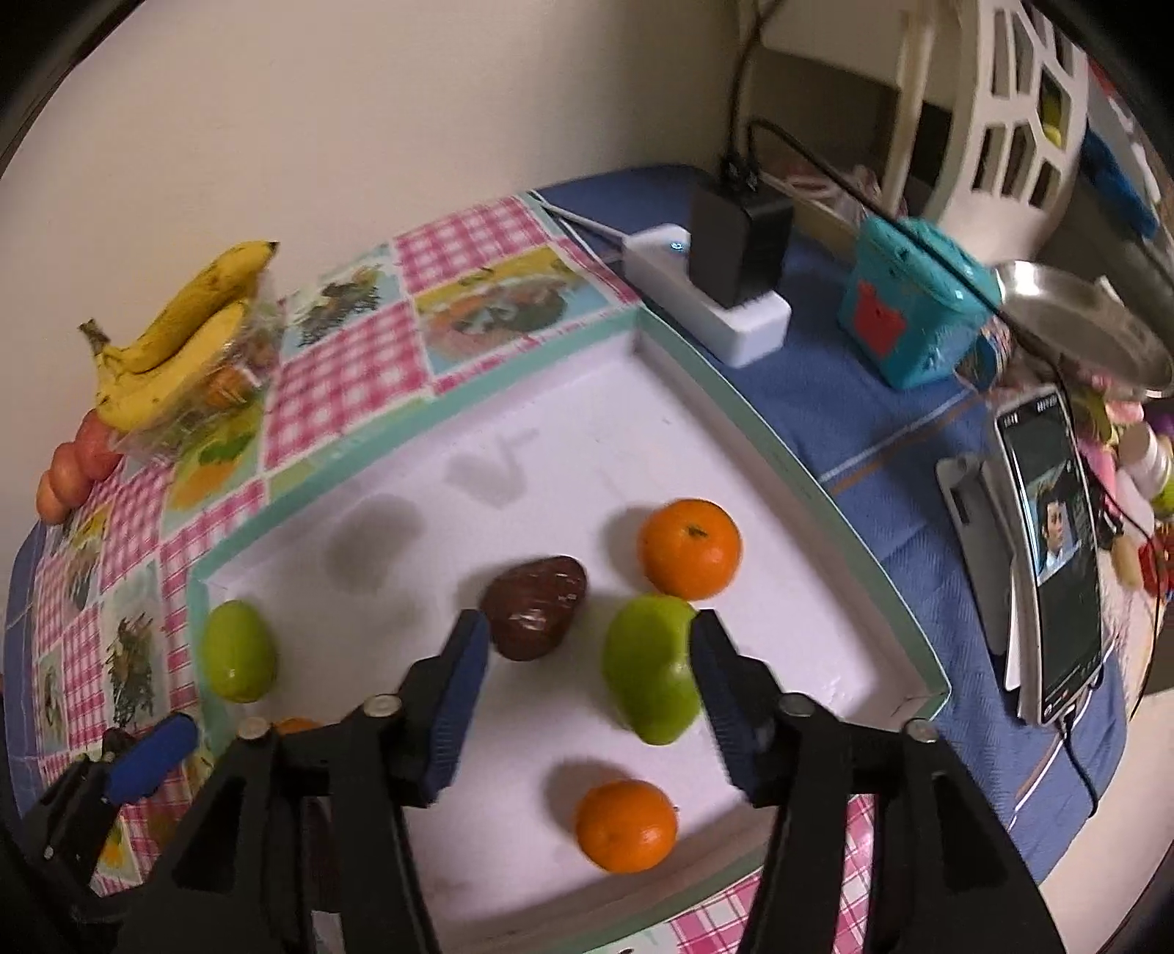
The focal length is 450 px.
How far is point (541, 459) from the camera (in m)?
0.212
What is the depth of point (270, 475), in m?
0.228
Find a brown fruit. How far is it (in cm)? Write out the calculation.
Position in the image: (532, 604)
Edges: (523, 564), (554, 647)
Apparent size = √((554 - 523)² + (647 - 564)²) = 89 px
Real size ≈ 3.2 cm
Distance from the camera = focal length × real size / apparent size = 450 × 3.2 / 89 = 16.2 cm
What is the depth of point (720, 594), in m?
0.176
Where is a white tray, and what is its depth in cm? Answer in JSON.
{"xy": [613, 422], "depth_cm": 21.8}
